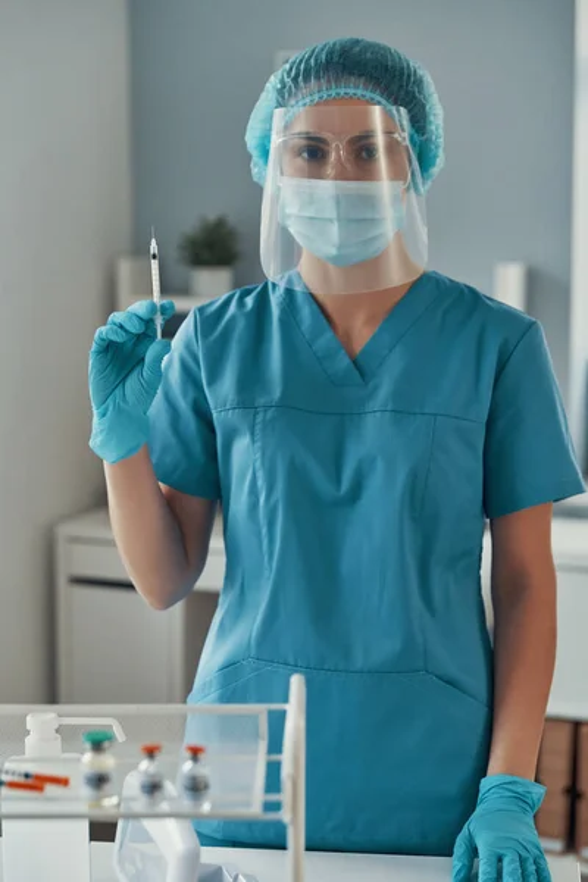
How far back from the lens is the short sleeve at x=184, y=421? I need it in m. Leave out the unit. 2.067
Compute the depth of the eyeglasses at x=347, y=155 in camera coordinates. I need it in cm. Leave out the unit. 195.7
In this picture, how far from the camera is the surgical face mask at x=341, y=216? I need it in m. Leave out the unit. 1.969
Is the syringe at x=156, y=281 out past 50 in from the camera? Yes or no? Yes
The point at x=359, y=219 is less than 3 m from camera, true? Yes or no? Yes
